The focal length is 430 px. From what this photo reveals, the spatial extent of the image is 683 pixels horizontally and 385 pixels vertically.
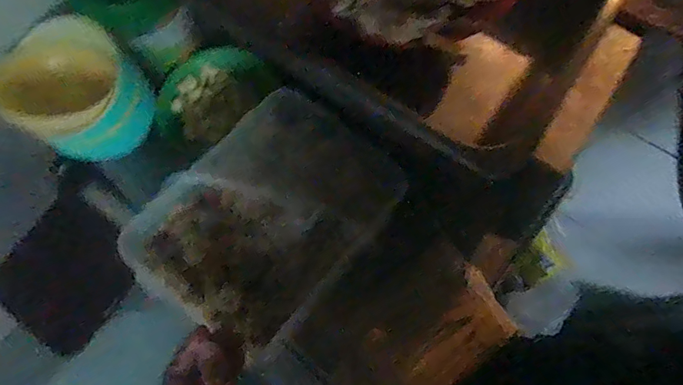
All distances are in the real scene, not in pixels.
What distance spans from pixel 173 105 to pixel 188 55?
0.243ft

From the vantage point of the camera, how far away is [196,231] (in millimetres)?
514

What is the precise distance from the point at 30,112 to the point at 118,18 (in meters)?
0.16

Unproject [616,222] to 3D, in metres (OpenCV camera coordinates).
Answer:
(0.529, 0.058, 0.830)

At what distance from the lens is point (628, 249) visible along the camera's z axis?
2.735 ft

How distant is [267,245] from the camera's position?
0.53 m

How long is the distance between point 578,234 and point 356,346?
595 mm

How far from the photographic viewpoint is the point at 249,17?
1.973 ft

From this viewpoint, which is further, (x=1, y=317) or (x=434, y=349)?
(x=1, y=317)

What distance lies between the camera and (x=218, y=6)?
0.60 metres

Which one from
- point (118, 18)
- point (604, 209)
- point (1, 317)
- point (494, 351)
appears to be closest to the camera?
point (494, 351)

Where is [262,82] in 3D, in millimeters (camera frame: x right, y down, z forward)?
(-115, -160, 629)

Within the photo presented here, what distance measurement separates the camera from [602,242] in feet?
2.83

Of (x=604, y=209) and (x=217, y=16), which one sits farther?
(x=604, y=209)

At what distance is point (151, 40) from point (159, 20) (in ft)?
0.10

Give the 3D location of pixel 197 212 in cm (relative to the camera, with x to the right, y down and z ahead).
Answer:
(-17.3, 2.3, 51.6)

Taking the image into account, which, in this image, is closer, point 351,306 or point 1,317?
point 351,306

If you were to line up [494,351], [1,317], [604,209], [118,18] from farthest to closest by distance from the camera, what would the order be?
1. [604,209]
2. [1,317]
3. [118,18]
4. [494,351]

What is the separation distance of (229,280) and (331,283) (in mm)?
124

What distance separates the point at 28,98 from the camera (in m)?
0.52

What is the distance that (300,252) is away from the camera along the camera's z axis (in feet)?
1.76

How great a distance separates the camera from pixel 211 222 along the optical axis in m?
0.52

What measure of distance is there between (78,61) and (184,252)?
287 millimetres
